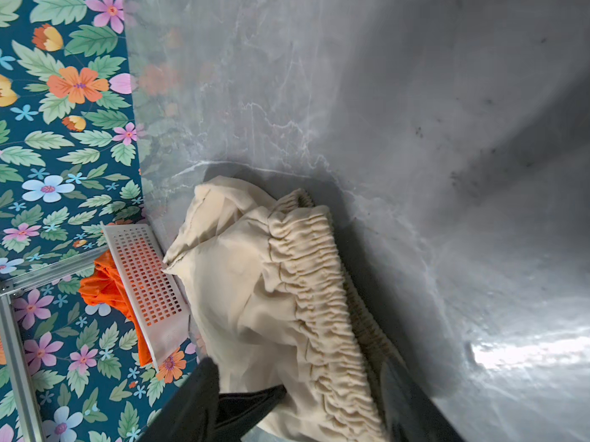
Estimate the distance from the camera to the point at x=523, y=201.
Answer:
96 millimeters
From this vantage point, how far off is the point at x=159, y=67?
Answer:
339 millimeters
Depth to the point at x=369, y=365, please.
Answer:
163 millimeters
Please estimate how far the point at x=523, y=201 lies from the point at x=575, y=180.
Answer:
14 millimeters
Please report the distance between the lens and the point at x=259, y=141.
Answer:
213 millimeters
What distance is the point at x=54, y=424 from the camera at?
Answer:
740 millimeters
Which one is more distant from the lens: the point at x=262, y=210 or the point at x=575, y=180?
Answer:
the point at x=262, y=210
